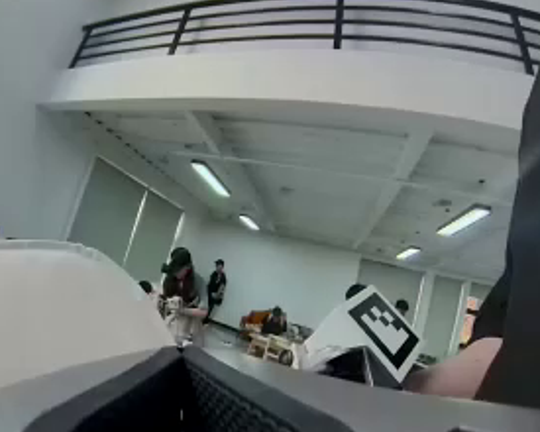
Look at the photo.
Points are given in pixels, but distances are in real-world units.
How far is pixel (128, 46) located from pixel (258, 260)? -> About 4.89 metres
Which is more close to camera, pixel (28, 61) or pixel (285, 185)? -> Pixel (28, 61)
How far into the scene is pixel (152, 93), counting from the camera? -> About 2.19 metres
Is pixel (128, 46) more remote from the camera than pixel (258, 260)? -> Nope
